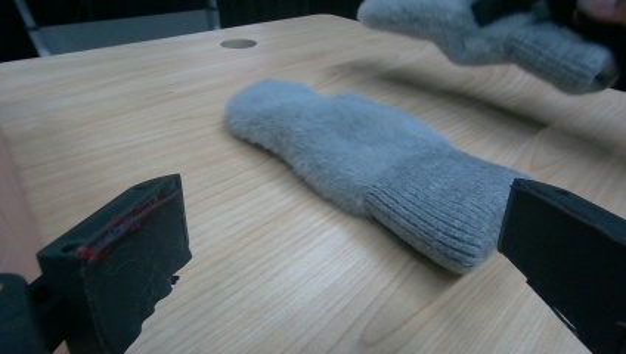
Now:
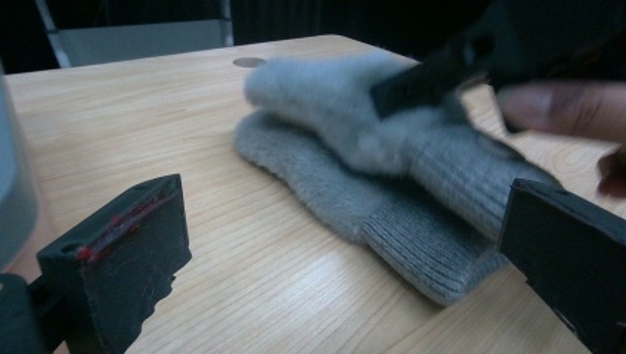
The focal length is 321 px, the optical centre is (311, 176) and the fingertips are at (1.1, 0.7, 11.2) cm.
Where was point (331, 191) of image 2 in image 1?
[331, 163]
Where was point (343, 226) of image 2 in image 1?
[345, 199]
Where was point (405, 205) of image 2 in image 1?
[411, 171]
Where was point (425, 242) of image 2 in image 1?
[436, 207]
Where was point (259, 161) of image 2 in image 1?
[252, 138]
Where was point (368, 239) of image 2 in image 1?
[373, 210]
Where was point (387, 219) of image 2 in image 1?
[393, 186]
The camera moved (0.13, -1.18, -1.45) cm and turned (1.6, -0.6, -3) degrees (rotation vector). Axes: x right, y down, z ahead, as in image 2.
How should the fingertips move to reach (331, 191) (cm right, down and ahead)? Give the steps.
Match in image 1: (331, 163)
Lens distortion: small
With the camera's turn undone = (331, 163) rotated by (-1.6, 0.6, 3) degrees = (335, 173)
Parallax in y = 173 - 191 = -18 px
Pixels from centre = 173 - 176 = -3 px
Depth = (focal length * move down - pixels from centre * move ahead) / parallax = (321 * (-1.18) - (-3) * (-1.45)) / (-18) = (-378.78 - 4.35) / (-18) = -383.13 / (-18) = 21.3 cm
Right of the camera = (x - centre x) * depth / focal length = (331 - 311) * 21.3 / 321 = 1.3 cm
Down from the camera = (y - centre y) * depth / focal length = (191 - 176) * 21.3 / 321 = 1.0 cm
Offset = (right, down, depth) - fingertips = (1.3, 1.0, 21.3) - (1.1, 0.7, 11.2) = (0.2, 0.3, 10.1) cm
Would closing now pinch that exact spot? no
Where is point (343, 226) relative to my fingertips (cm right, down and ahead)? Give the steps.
Match in image 1: (345, 199)
Lens distortion: small
With the camera's turn undone = (345, 199) rotated by (-1.6, 0.6, 3) degrees = (347, 210)
Parallax in y = 210 - 226 = -16 px
Pixels from centre = 210 - 176 = 34 px
Depth = (focal length * move down - pixels from centre * move ahead) / parallax = (321 * (-1.18) - 34 * (-1.45)) / (-16) = (-378.78 - (-49.3)) / (-16) = -329.48 / (-16) = 20.6 cm
Right of the camera = (x - centre x) * depth / focal length = (343 - 311) * 20.6 / 321 = 2.1 cm
Down from the camera = (y - centre y) * depth / focal length = (226 - 176) * 20.6 / 321 = 3.2 cm
Offset = (right, down, depth) - fingertips = (2.1, 3.2, 20.6) - (1.1, 0.7, 11.2) = (1.0, 2.5, 9.4) cm
Would closing now pinch that exact spot? no
